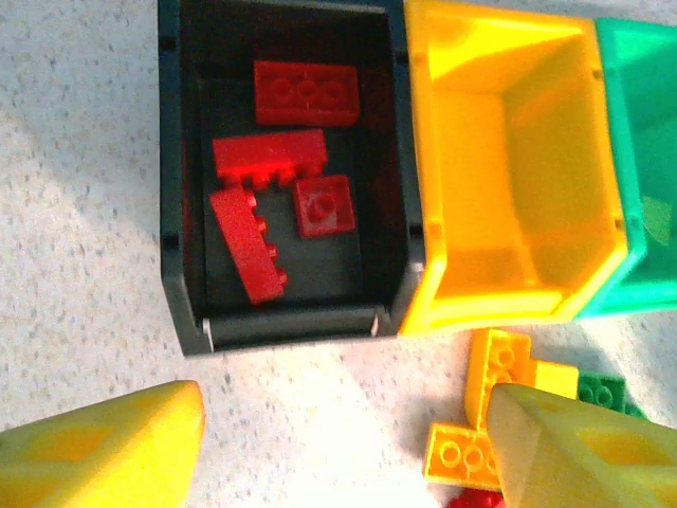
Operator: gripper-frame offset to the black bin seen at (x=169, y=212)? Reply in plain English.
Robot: Head 7.6cm to the left, 0.8cm up and 9.6cm forward.
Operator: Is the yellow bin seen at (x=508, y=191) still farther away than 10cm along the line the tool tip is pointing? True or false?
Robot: true
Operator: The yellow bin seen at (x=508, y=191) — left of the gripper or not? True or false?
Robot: false
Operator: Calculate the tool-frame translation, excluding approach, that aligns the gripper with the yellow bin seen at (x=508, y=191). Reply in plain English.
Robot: The sideways and vertical offset from the gripper's axis to the yellow bin seen at (x=508, y=191) is 11.9cm to the right and 2.3cm down.
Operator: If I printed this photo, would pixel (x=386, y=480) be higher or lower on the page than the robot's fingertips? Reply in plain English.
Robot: Pixel (x=386, y=480) is lower in the photo.
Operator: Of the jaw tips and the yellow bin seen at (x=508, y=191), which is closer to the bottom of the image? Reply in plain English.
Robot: The jaw tips are nearer the bottom of the image than the yellow bin seen at (x=508, y=191).
